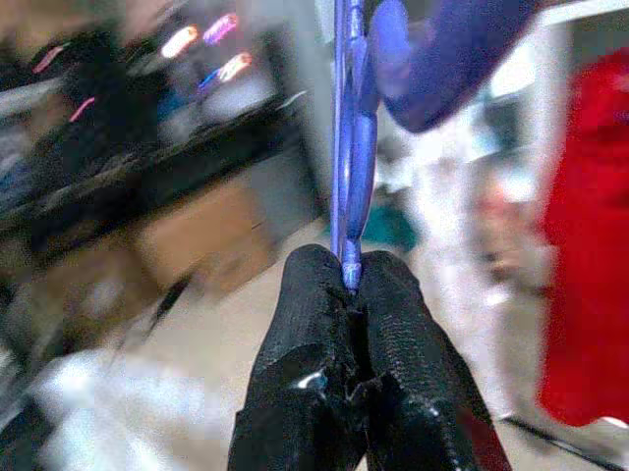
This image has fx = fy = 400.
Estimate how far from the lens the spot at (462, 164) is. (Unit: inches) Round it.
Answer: It's roughly 20 inches from the lens.
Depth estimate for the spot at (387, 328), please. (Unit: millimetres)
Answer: Maybe 66 millimetres.
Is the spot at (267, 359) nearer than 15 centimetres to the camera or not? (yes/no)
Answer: Yes
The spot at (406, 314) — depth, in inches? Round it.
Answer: I'd say 3 inches.
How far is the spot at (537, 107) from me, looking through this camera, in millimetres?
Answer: Roughly 983 millimetres.
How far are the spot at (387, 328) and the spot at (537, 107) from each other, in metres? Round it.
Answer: Roughly 1.11 metres in a straight line.
